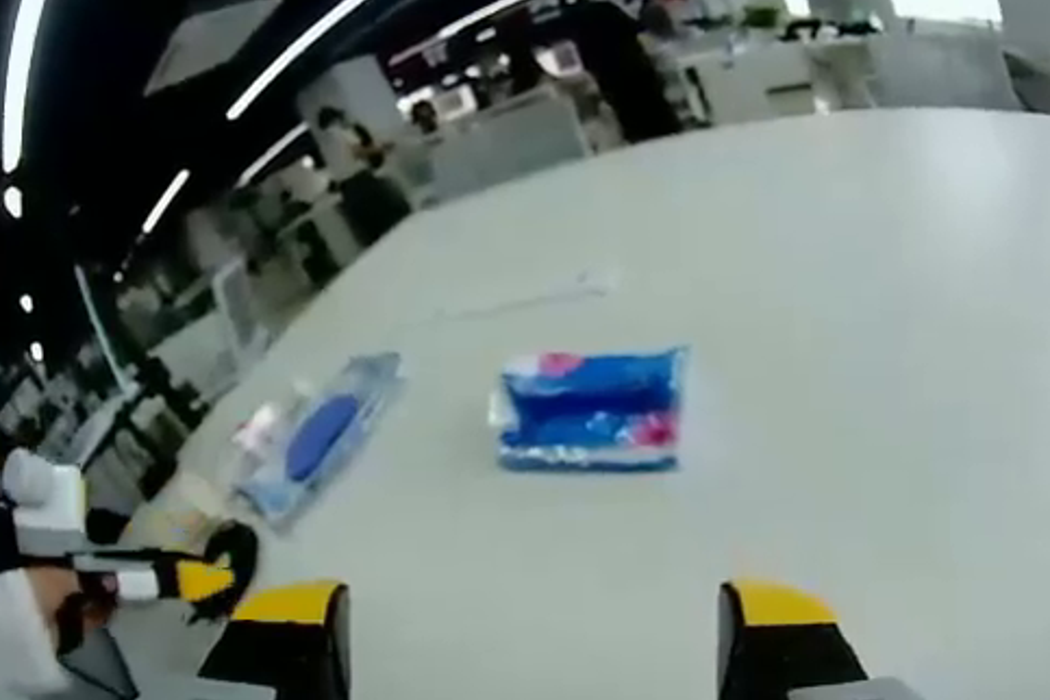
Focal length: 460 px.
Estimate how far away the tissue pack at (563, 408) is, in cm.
32.6
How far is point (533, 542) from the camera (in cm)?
26.5
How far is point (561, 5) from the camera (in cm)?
242.7
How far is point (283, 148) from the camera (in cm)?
383.5
